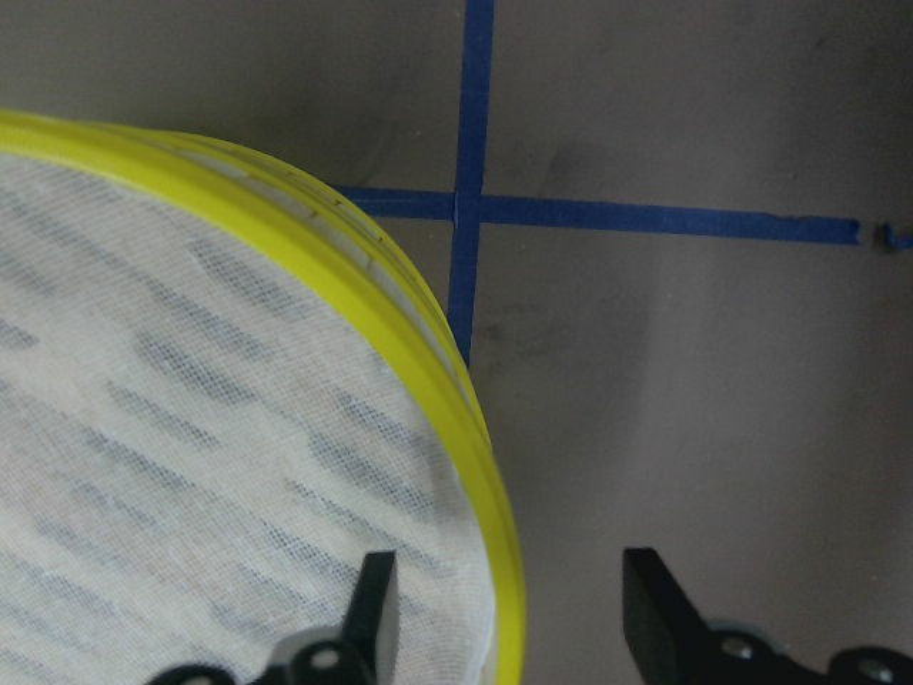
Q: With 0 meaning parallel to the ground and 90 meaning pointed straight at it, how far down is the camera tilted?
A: ~74 deg
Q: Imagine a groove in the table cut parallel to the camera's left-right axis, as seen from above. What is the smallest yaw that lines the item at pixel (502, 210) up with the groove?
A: ~4 deg
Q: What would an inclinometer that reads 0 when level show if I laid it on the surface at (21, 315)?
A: ~2 deg
